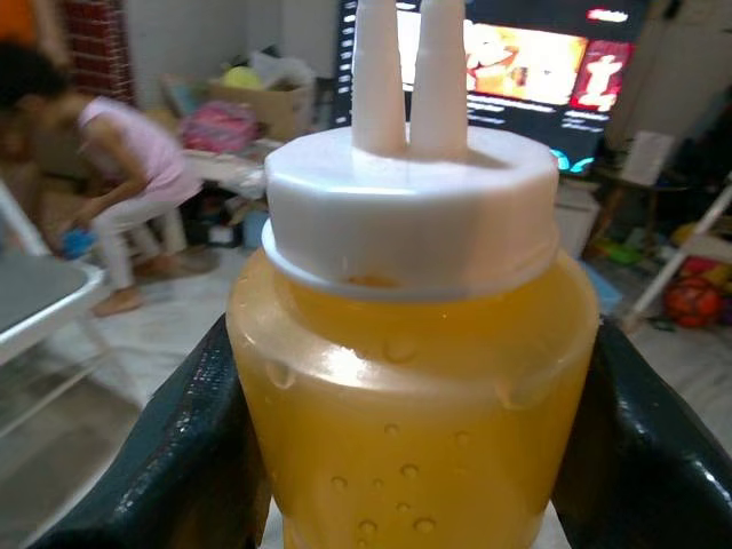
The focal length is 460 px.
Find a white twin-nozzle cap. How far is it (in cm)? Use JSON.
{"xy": [438, 214], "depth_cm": 6.1}
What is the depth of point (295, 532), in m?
0.07
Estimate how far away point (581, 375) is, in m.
0.06
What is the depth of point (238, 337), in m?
0.06
